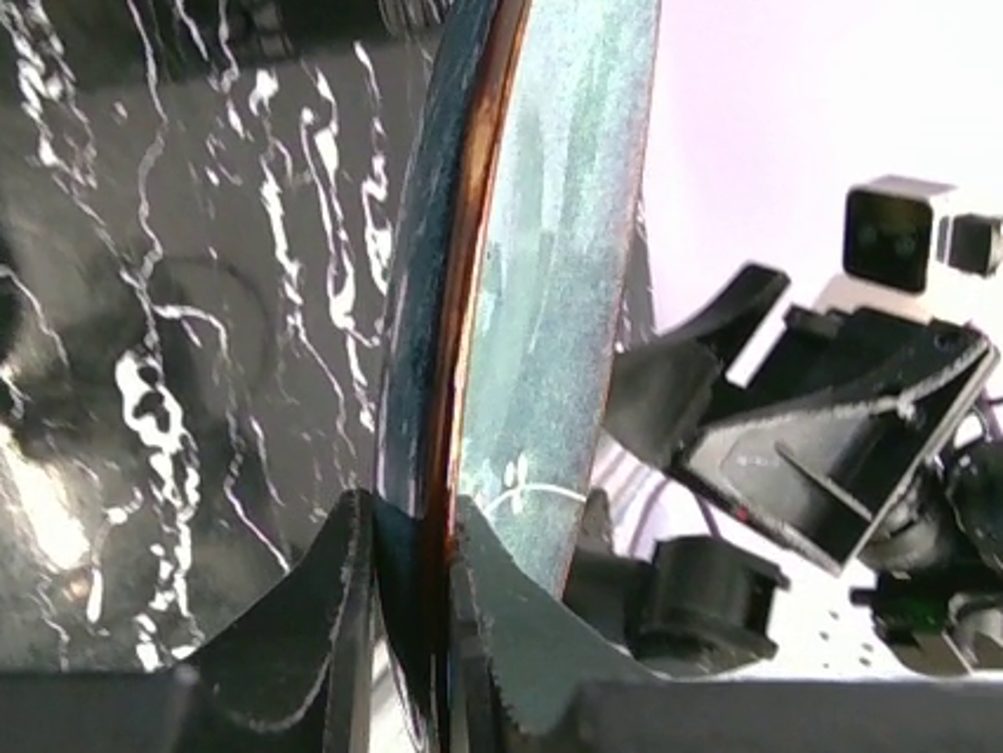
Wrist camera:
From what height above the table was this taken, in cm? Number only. 28.2
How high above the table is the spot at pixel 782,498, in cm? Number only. 21.6
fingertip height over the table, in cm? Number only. 20.1
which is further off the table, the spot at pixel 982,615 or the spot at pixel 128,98 spot at pixel 982,615
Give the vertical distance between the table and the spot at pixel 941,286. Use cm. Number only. 25.7
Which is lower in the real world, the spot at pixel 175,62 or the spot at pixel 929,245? spot at pixel 175,62
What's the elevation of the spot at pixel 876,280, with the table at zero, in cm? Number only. 23.3
